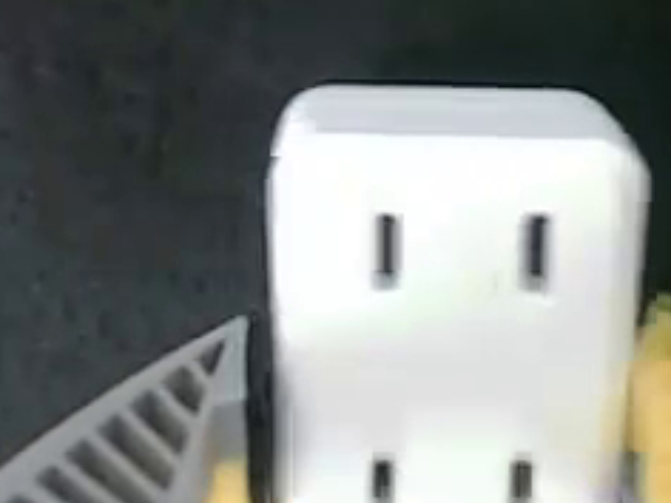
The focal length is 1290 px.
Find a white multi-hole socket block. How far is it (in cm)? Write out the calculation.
Position in the image: (453, 228)
Edges: (277, 387), (621, 387)
Apparent size = 621 - 277 = 344 px
Real size ≈ 3.1 cm
Distance from the camera = focal length × real size / apparent size = 1290 × 3.1 / 344 = 11.6 cm
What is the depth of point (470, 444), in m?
0.117
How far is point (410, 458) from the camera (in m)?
0.118
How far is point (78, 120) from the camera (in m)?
0.142
